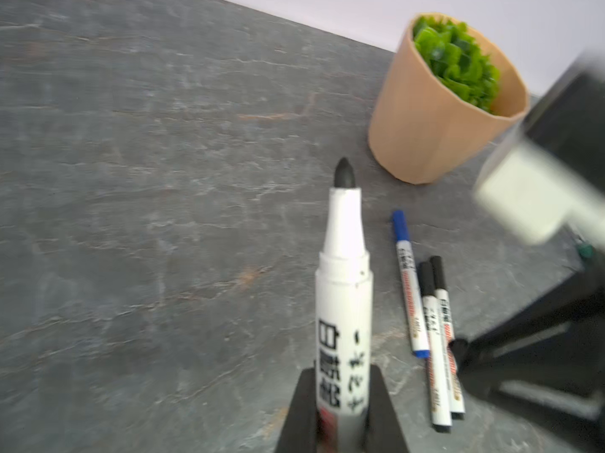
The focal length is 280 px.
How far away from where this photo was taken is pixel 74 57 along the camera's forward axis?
0.299 meters

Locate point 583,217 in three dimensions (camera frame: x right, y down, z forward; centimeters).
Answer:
(8.5, -0.3, 7.7)

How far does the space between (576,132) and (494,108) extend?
0.869ft

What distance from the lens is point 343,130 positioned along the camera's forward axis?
1.143 ft

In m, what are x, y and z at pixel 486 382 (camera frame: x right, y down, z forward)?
(0.092, 0.073, 0.133)

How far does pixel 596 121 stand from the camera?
0.223 feet

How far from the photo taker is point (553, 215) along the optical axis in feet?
0.265

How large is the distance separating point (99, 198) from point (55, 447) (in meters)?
0.155

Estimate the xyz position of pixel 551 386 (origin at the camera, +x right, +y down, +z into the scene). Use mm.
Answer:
(102, 61, 106)

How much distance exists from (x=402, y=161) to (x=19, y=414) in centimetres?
34.1

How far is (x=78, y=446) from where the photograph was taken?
0.184 metres

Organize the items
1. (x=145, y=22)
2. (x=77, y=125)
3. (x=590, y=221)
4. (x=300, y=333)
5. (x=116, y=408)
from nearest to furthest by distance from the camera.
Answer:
(x=590, y=221), (x=116, y=408), (x=300, y=333), (x=77, y=125), (x=145, y=22)

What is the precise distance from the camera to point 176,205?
25.9 centimetres

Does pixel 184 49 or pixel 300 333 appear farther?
pixel 184 49

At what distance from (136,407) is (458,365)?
20.0 cm

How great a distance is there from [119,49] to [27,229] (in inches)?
7.67

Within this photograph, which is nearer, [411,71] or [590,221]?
[590,221]

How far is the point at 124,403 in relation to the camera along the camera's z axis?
0.196 metres

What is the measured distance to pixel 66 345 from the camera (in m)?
0.203

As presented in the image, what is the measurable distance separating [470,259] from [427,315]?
0.341 ft

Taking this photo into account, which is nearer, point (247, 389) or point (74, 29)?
point (247, 389)

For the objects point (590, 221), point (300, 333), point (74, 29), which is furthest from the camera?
point (74, 29)

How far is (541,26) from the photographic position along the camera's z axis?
17.58 inches
